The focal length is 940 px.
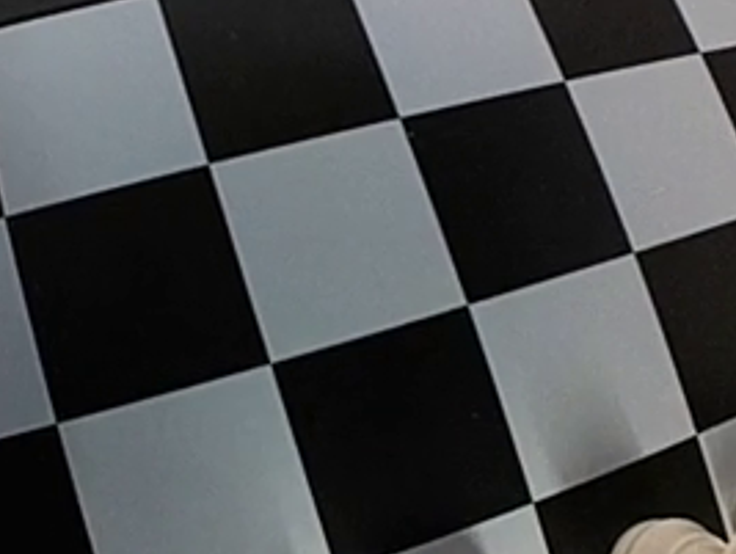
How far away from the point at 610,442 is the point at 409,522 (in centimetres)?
3.5

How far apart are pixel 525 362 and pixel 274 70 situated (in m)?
0.060

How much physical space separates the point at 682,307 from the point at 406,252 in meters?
0.049

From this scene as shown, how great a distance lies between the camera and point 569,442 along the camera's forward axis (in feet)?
0.464

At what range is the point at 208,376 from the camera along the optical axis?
0.431ft

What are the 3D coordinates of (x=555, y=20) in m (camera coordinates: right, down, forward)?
(0.034, -0.045, 0.161)

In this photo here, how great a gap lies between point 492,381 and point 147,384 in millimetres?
51

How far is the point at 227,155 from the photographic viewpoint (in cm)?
14.0

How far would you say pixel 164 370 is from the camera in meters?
0.130

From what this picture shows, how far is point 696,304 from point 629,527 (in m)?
0.039

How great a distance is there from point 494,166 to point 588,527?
0.193ft

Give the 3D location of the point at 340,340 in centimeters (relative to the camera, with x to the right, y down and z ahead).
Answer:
(-0.4, 0.9, 13.7)

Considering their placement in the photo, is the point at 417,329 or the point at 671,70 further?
the point at 671,70

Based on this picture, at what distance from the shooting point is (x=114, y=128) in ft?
0.451

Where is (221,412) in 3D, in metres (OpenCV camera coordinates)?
(-0.021, 0.019, 0.131)

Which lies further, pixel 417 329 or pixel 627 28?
pixel 627 28

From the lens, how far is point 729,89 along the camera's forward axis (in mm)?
166

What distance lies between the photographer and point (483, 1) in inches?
6.24

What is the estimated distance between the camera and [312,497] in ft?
0.428

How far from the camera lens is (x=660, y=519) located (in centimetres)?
13.7
